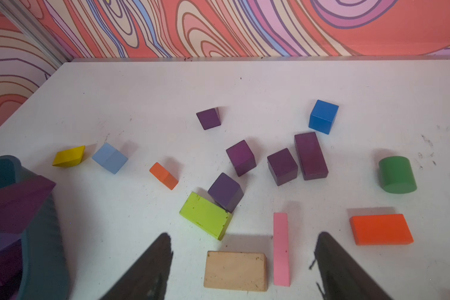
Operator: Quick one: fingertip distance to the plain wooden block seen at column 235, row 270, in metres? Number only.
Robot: 0.129
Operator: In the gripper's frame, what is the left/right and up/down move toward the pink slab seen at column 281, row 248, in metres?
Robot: 0.038 to the right, 0.102 down
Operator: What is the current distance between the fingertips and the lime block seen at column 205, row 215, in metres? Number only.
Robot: 0.166
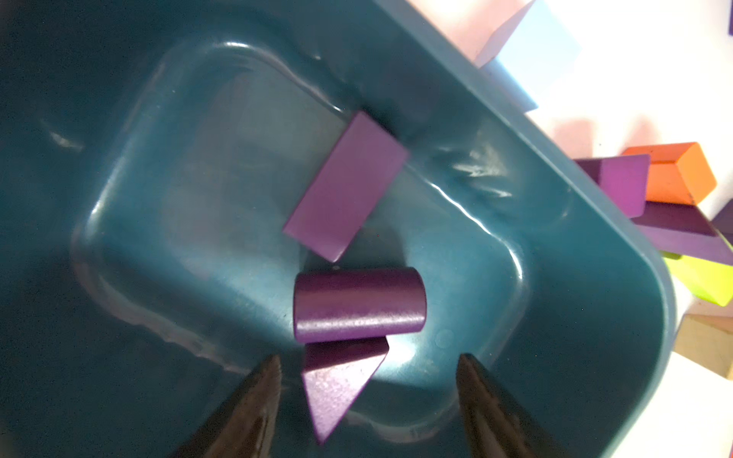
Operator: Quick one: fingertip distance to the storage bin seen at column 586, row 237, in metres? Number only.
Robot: 0.095
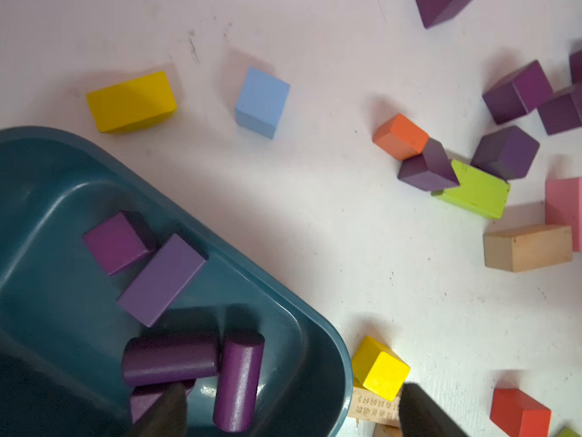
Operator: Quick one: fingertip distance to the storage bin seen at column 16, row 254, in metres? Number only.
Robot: 0.215
